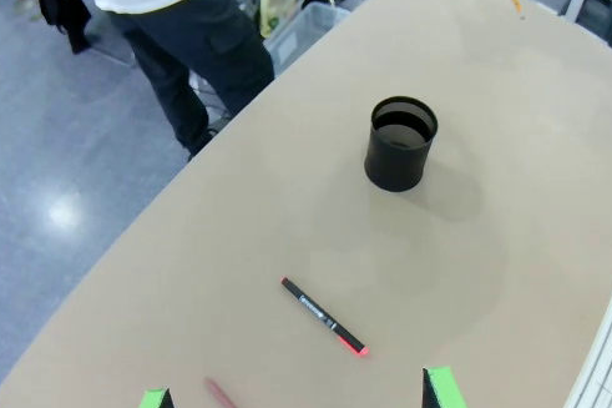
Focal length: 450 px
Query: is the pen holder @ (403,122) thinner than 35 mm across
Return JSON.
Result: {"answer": false}
